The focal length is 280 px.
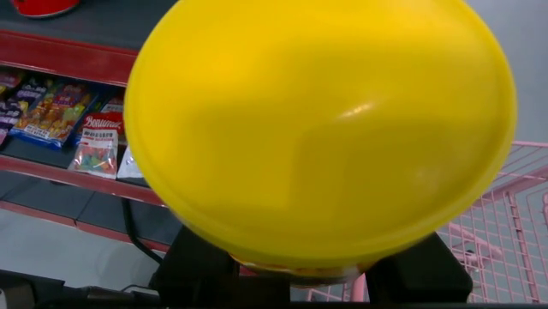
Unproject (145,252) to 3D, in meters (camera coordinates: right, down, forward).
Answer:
(-0.461, 0.355, 1.017)

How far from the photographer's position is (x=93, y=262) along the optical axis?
104.8 cm

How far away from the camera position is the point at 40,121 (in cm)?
73.8

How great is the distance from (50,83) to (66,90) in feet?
0.194

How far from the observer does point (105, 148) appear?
0.694 meters

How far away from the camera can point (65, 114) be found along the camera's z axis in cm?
74.8

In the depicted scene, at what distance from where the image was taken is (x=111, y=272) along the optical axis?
1.031 m

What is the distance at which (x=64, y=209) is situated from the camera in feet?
3.530

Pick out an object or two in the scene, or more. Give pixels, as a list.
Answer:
- pink cart [514, 215]

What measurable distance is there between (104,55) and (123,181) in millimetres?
476

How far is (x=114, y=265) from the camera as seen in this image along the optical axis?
1040mm

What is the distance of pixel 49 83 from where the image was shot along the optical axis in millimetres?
799

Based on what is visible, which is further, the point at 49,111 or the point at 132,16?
the point at 49,111

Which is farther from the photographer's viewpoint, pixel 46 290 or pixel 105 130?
pixel 105 130

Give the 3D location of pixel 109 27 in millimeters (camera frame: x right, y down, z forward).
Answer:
(-171, -133, 292)

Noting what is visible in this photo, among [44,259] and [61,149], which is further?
[44,259]

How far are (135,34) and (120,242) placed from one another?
1.016 m
